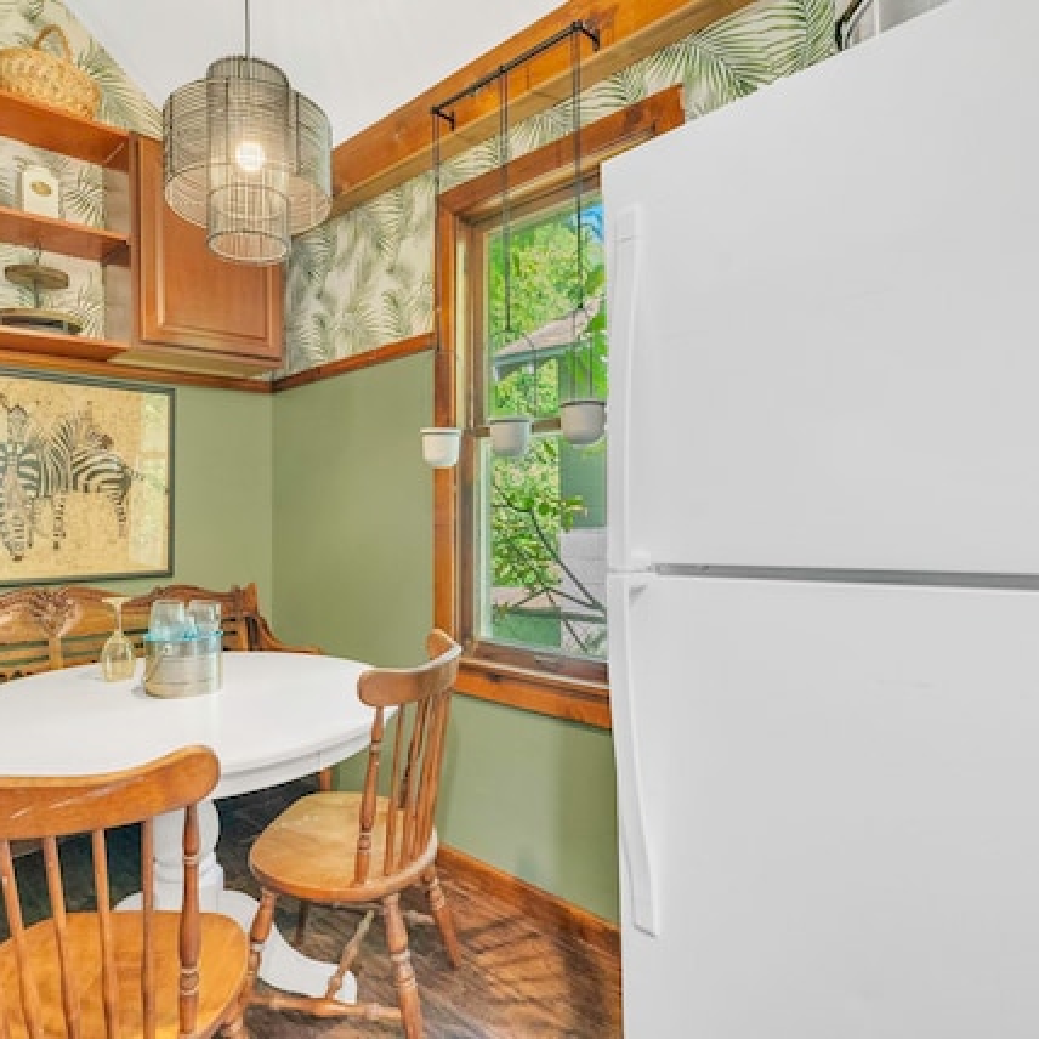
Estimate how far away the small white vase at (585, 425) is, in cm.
182.0
